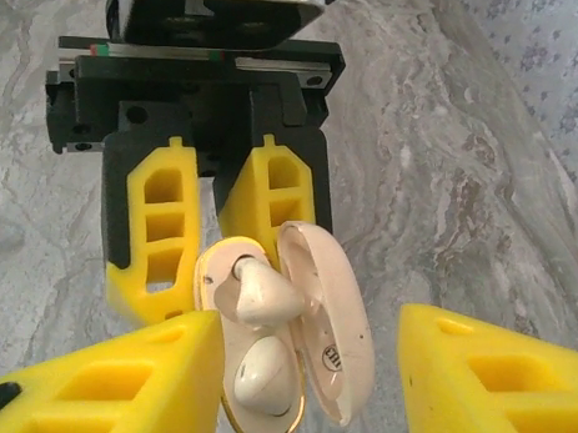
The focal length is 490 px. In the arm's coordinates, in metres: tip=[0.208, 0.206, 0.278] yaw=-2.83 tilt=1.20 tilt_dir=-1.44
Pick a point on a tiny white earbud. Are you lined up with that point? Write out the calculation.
Tiny white earbud: at (264, 388)
Where the gripper would land, going straight down: (247, 380)
Error right in the image ≈ 0.005 m
Error up in the image ≈ -0.002 m
Image right, in the arm's axes = (cos(yaw), sin(yaw)) = (cos(-2.83), sin(-2.83)) = (-0.952, -0.307)
Image up, in the arm's axes = (-sin(yaw), cos(yaw)) = (0.307, -0.952)
Move = error right × image right + error up × image up = 0.005 × (-0.952, -0.307) + (-0.002) × (0.307, -0.952) = (-0.005, 0.000) m
New position = tip + move = (0.208, 0.206) + (-0.005, 0.000) = (0.203, 0.206) m
Distance to move = √((-0.005)² + 0.000²) = 0.005 m
Lined up (within 0.02 m)? 0.005 < 0.02, so yes
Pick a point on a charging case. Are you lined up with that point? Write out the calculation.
Charging case: at (327, 340)
Where the gripper would land, going straight down: (247, 380)
Error right in the image ≈ 0.017 m
Error up in the image ≈ 0.008 m
Image right, in the arm's axes = (cos(yaw), sin(yaw)) = (cos(-2.83), sin(-2.83)) = (-0.952, -0.307)
Image up, in the arm's axes = (-sin(yaw), cos(yaw)) = (0.307, -0.952)
Move = error right × image right + error up × image up = 0.017 × (-0.952, -0.307) + 0.008 × (0.307, -0.952) = (-0.014, -0.013) m
New position = tip + move = (0.208, 0.206) + (-0.014, -0.013) = (0.194, 0.193) m
Distance to move = √((-0.014)² + (-0.013)²) = 0.019 m
Lined up (within 0.02 m)? 0.019 < 0.02, so yes
